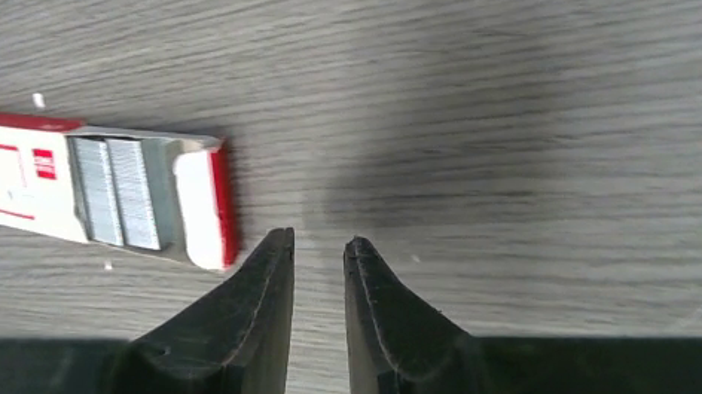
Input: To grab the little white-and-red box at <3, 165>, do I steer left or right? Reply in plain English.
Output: The little white-and-red box at <3, 165>? left.
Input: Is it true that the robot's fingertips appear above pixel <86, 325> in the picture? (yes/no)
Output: Yes.
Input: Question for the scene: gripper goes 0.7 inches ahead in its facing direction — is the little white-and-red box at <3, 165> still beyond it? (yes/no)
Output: Yes
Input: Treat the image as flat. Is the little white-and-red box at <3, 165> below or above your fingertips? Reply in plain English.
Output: In the image, the little white-and-red box at <3, 165> is above the fingertips.
